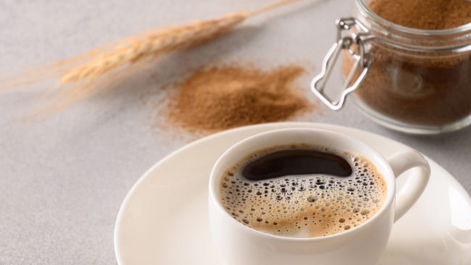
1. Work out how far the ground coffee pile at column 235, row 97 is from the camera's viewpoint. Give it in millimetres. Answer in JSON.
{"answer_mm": 603}
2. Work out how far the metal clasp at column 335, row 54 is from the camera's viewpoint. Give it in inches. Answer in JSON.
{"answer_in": 22.4}
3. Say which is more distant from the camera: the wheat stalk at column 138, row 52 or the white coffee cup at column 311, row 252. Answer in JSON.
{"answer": "wheat stalk"}
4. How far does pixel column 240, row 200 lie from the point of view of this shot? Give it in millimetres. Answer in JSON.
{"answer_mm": 480}
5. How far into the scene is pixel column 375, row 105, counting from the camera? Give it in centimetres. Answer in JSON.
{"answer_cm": 57.4}
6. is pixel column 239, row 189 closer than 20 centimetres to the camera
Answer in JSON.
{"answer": false}
